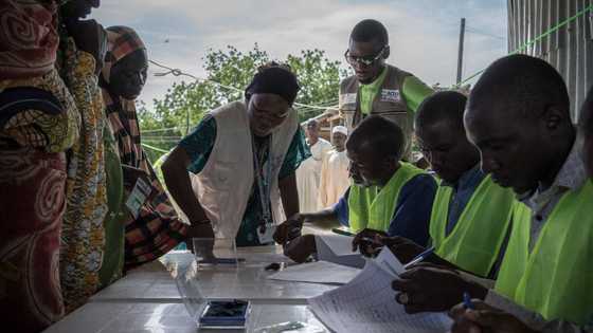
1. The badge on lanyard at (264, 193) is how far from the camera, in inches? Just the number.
155.1
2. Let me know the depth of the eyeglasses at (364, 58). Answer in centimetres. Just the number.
464.7
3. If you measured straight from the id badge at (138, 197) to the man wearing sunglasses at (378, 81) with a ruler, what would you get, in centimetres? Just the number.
182.1
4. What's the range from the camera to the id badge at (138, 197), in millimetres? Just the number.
3316
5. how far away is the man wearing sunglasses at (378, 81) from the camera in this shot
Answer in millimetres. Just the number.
4731
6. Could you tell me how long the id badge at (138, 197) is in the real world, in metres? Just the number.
0.131
